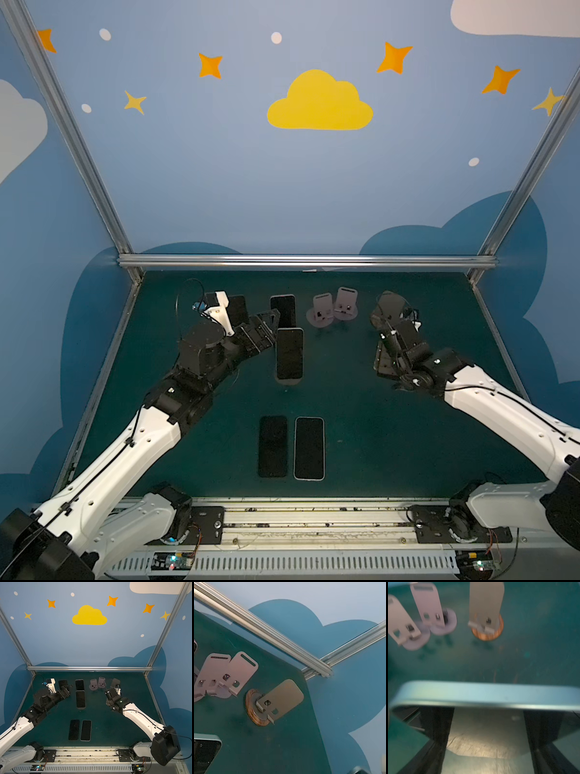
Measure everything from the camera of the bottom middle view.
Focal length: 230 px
Distance, the surface at x=218, y=619 to the surface at x=210, y=725? In mm, please.
=> Measured in 3D, the distance from the surface at x=218, y=619 to the surface at x=210, y=725 is 279 millimeters.
Which of the surface at x=210, y=725 and the surface at x=326, y=731 is at the front, depth-wise?
=> Of the surface at x=210, y=725 and the surface at x=326, y=731, the one in front from the camera's view is the surface at x=210, y=725.
Roughly how much farther back than the surface at x=226, y=752 is the surface at x=383, y=599? In mm, please.
=> The additional distance from the camera to the surface at x=383, y=599, beyond the surface at x=226, y=752, is 252 millimeters.
Would you say the surface at x=218, y=619 is behind the surface at x=248, y=666, depth-wise, from the camera's view? Reply YES or NO.
=> YES
Give me the depth of the surface at x=279, y=635. In mm, please.
=> The distance from the camera to the surface at x=279, y=635 is 665 millimeters.
Find the real distance, not the image one, between the surface at x=326, y=731 and the surface at x=226, y=752. In mm, please.
=> Measured in 3D, the distance from the surface at x=326, y=731 to the surface at x=226, y=752 is 476 millimeters.
